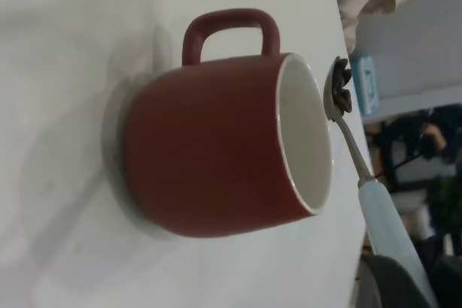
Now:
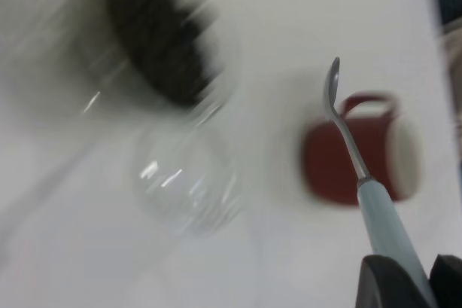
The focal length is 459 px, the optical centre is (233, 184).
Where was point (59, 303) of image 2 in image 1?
out of view
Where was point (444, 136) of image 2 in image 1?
[328, 46]
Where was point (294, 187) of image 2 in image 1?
[109, 235]
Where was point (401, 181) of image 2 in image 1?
[297, 195]
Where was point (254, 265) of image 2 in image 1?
out of view
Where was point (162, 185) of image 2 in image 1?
out of view
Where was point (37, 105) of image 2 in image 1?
out of view
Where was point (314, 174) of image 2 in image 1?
[143, 200]
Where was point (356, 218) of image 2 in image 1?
hidden
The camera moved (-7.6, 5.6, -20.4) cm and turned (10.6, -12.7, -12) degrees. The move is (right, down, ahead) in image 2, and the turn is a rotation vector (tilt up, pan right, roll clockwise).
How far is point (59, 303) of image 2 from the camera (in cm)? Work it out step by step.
Match in image 1: out of view, so can't triangulate
Estimated depth ~ 24.6 cm
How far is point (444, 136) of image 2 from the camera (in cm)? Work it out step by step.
Match in image 1: (328, 46)
Lens distortion: small
Without the rotation = (328, 46) rotated by (-10.6, 12.7, 12) degrees = (455, 162)
Shift in y = 162 - 136 = 26 px
Pixels from centre = 162 - 184 = -22 px
Depth = (focal length * move down - pixels from centre * move ahead) / shift = (459 * 5.6 - (-22) * (-20.4)) / 26 = (2570.4 - 448.8) / 26 = 2121.6 / 26 = 81.6 cm
